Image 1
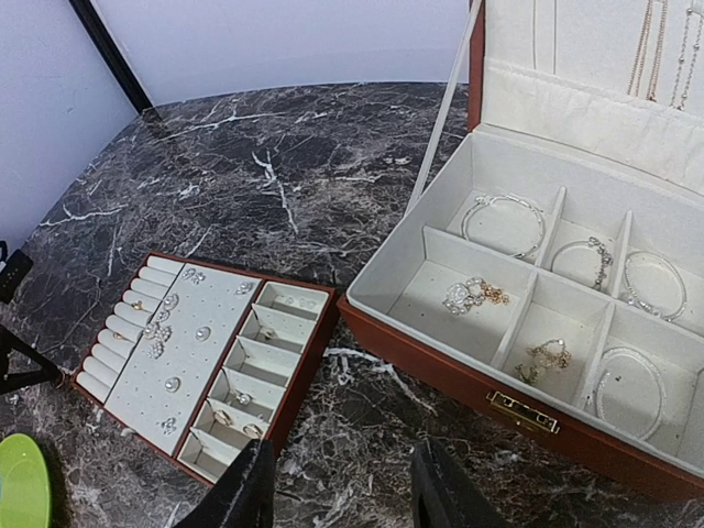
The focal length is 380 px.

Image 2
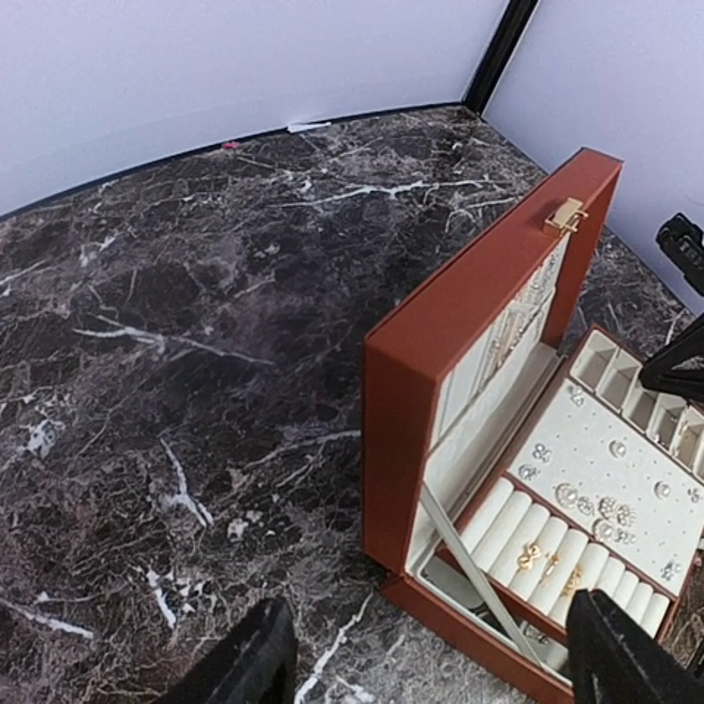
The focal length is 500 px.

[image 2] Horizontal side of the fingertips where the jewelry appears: right
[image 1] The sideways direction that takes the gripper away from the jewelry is left.
